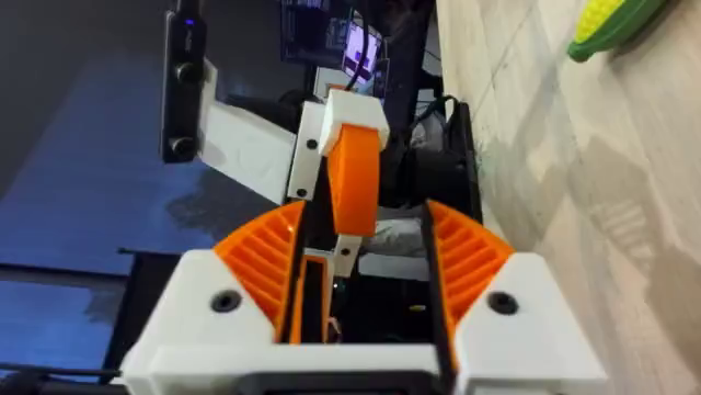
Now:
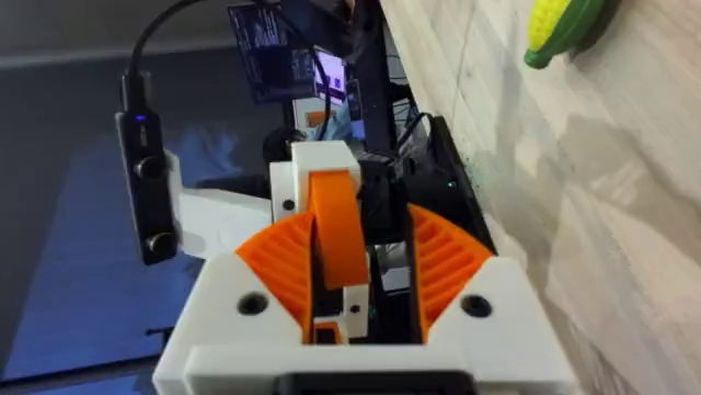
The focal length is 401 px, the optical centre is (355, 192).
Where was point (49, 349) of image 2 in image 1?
[20, 242]
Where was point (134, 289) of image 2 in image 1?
[116, 207]
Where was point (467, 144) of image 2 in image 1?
[484, 132]
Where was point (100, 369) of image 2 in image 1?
[64, 274]
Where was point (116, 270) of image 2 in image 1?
[103, 184]
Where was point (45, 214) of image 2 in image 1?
[47, 111]
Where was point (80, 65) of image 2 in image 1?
out of view
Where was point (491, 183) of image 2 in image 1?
[497, 172]
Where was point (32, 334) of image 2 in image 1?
[6, 223]
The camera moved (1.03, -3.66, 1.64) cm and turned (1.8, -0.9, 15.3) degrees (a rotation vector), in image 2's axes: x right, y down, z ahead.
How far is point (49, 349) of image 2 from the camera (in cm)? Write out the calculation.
Match in image 1: (20, 242)
Lens distortion: small
With the camera's turn undone = (20, 242) rotated by (-1.8, 0.9, -15.3) degrees = (54, 340)
Disparity in y = 340 − 349 = -9 px, too small to triangulate
Depth ≈ 184.4 cm
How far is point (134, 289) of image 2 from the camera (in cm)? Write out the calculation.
Match in image 1: (116, 207)
Lens distortion: small
With the camera's turn undone = (116, 207) rotated by (-1.8, 0.9, -15.3) degrees = (137, 281)
Disparity in y = 281 − 289 = -8 px, too small to triangulate
Depth ≈ 196.6 cm
